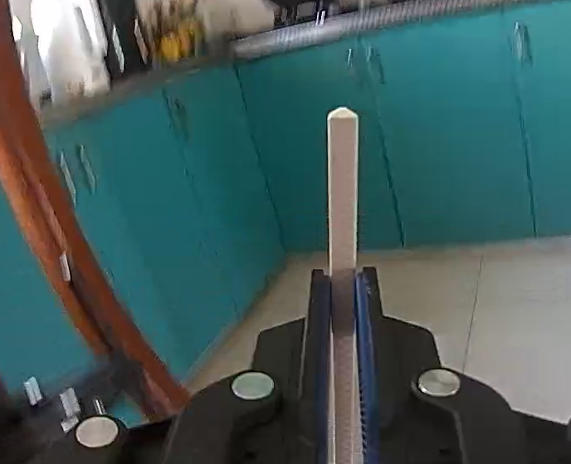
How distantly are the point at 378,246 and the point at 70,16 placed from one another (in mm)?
1166

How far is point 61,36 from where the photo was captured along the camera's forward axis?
105.2 centimetres

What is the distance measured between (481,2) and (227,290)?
1.095 m

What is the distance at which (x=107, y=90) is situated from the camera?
111.1cm

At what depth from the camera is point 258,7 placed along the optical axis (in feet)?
6.373

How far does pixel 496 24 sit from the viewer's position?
120.8 cm

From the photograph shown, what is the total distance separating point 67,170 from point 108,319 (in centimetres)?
75.3

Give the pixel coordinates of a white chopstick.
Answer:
(343, 216)

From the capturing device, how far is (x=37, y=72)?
1.004 m

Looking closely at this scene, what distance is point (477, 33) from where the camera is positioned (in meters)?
1.241

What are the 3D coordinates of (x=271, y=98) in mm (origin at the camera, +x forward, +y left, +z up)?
(1574, 47, 419)

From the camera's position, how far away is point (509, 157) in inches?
53.79

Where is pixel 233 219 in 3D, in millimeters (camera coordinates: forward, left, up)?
(1555, 158, 36)

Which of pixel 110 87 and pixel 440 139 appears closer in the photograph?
pixel 110 87

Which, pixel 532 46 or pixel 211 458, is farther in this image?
pixel 532 46

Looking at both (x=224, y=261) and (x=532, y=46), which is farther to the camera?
(x=224, y=261)

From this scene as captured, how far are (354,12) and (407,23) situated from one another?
0.748ft

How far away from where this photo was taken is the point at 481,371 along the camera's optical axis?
3.606 ft
